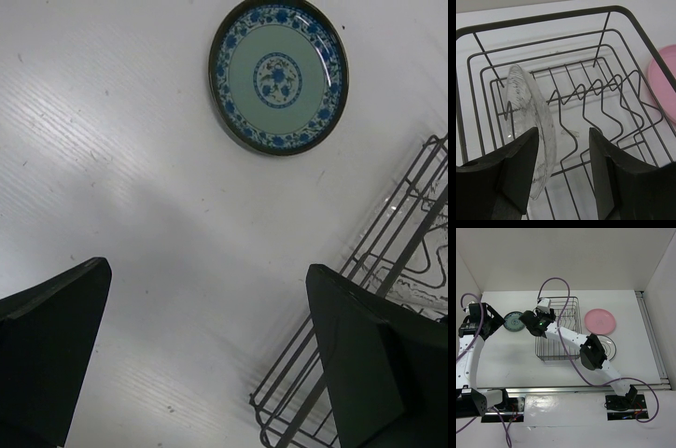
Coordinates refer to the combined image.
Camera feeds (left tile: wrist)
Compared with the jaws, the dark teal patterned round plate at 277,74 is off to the right.
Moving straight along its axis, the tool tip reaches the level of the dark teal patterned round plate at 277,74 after 11 inches.
